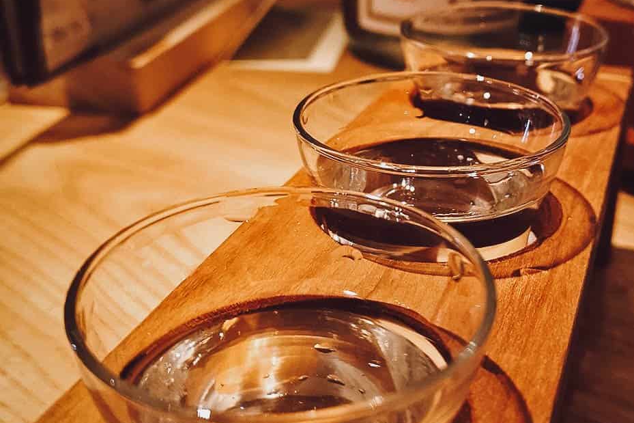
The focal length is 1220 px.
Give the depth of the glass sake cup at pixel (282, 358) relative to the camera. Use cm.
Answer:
21.7 centimeters.
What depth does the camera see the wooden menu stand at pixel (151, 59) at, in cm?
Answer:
38.0 centimeters.
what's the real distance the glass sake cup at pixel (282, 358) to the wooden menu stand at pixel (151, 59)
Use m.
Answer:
0.185 meters.
